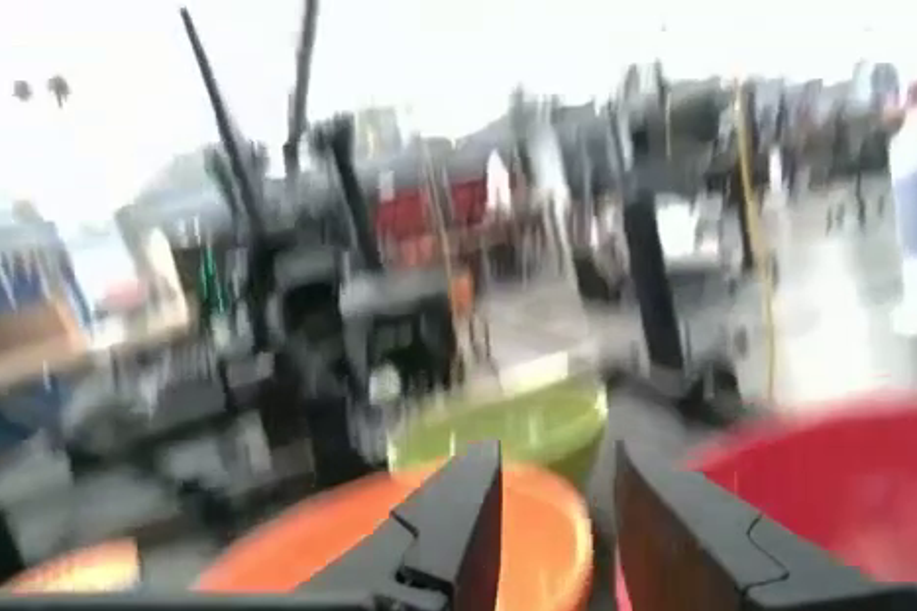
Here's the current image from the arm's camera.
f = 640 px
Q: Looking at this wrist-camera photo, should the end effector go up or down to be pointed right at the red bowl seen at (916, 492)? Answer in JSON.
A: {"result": "down"}
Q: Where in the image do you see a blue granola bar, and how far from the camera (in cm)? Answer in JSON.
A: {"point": null, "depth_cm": null}
